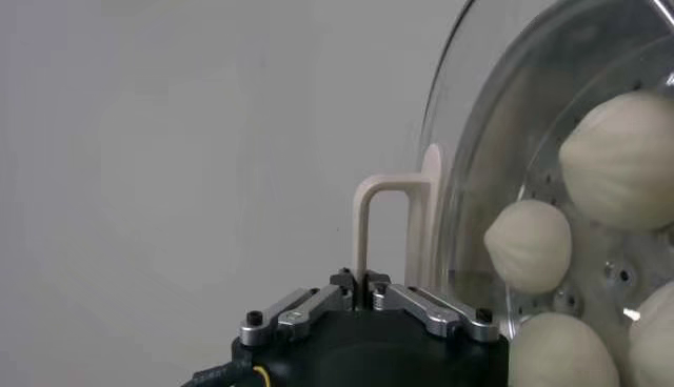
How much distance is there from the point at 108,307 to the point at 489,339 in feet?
1.97

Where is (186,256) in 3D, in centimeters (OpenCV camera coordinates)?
(-23.2, 8.8, 53.5)

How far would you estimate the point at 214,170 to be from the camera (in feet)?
1.69

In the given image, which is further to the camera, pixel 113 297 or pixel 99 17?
pixel 113 297

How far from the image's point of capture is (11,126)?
521mm

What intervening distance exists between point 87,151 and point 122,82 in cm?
11.9

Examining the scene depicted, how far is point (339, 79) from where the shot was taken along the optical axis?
0.49 m

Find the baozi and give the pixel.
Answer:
(529, 245)

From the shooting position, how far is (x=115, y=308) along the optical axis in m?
0.55

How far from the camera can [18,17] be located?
1.660 feet

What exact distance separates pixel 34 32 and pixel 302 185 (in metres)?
0.45

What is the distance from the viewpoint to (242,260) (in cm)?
52.9

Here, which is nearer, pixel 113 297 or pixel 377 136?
pixel 377 136

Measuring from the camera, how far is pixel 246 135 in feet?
1.66

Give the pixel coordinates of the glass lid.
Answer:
(474, 96)

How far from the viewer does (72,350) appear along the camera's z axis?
0.56 m

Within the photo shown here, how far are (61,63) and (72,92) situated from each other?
4.2 centimetres

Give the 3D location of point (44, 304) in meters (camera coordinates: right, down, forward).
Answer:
(-0.470, 0.169, 0.553)
